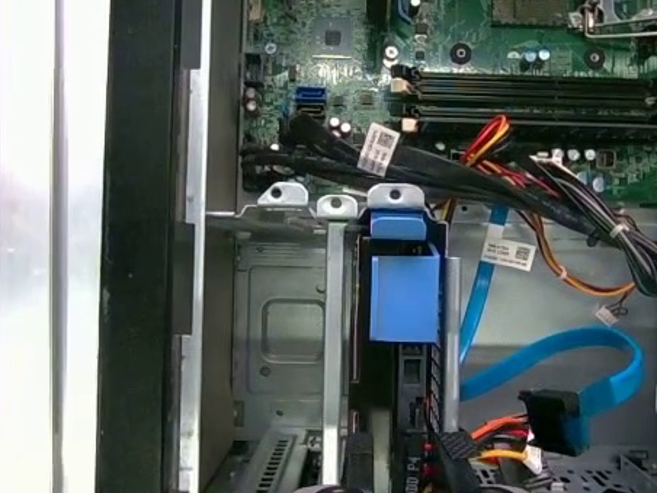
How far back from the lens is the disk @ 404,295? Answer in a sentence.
From the lens, the disk @ 404,295 is about 17.6 centimetres away.
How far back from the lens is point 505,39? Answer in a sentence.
From the lens, point 505,39 is about 31.5 centimetres away.
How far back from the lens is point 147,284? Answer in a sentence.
From the lens, point 147,284 is about 16.3 centimetres away.
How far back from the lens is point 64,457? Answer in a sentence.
From the lens, point 64,457 is about 34.7 centimetres away.
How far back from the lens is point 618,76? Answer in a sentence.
From the lens, point 618,76 is about 31.1 centimetres away.
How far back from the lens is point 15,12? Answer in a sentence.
From the lens, point 15,12 is about 34.8 centimetres away.
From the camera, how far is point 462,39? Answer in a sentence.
Point 462,39 is at a depth of 31.6 centimetres.
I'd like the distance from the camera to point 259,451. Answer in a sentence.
Relative to the camera, point 259,451 sits at a depth of 30.3 centimetres.
